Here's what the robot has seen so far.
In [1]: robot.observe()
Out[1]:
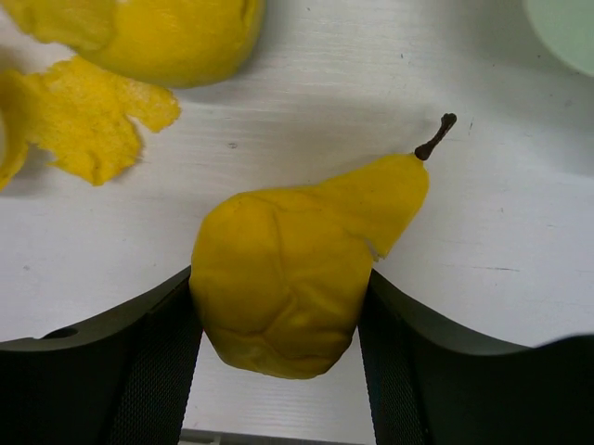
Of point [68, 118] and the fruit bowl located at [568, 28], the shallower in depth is the fruit bowl located at [568, 28].
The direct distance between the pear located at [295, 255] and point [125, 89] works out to 97 mm.
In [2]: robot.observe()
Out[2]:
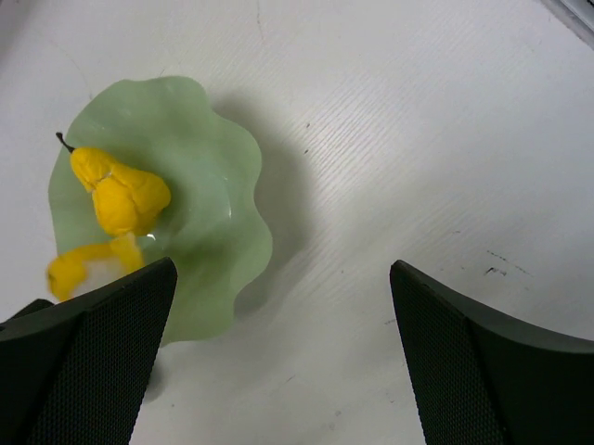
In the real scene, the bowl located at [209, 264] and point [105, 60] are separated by 244 mm, point to point.
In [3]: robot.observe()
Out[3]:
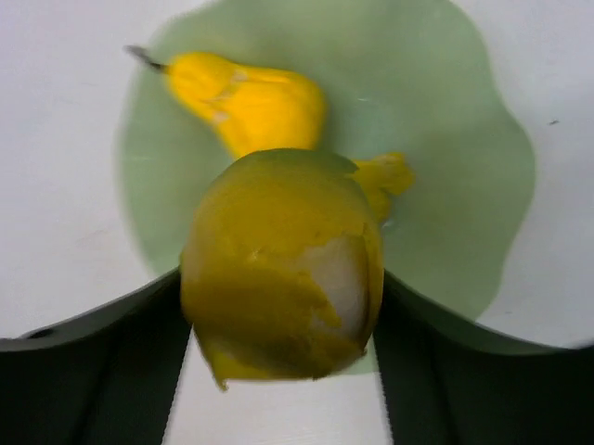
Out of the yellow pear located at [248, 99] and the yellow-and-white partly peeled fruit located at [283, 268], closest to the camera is the yellow-and-white partly peeled fruit.
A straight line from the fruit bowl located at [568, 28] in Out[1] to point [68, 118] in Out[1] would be 165 mm long.
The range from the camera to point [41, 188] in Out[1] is 166 mm.
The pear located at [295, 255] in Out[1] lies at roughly 108 mm from the camera.
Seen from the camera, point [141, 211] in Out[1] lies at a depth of 171 mm.
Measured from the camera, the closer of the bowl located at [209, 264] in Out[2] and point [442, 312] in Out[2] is point [442, 312] in Out[2].
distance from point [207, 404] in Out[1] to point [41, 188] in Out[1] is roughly 161 mm
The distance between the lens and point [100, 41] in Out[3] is 265 mm.
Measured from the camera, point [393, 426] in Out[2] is 308 mm away.
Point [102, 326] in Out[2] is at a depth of 96 mm.
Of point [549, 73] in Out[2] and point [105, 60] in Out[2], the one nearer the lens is point [549, 73] in Out[2].
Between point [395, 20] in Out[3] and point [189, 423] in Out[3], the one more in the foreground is point [395, 20] in Out[3].
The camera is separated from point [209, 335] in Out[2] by 293 mm.
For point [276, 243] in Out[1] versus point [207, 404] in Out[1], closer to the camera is point [276, 243] in Out[1].
